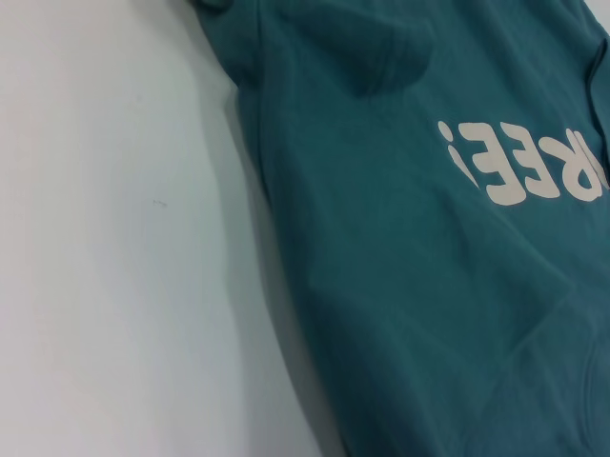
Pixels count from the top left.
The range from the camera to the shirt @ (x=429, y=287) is 25 cm.
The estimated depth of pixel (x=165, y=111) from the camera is 23 cm.
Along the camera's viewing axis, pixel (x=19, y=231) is 18 cm out.
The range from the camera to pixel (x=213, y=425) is 19 cm.
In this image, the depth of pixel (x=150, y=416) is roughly 18 cm.
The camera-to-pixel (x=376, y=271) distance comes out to 24 cm.
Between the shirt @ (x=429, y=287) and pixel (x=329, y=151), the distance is 7 cm.
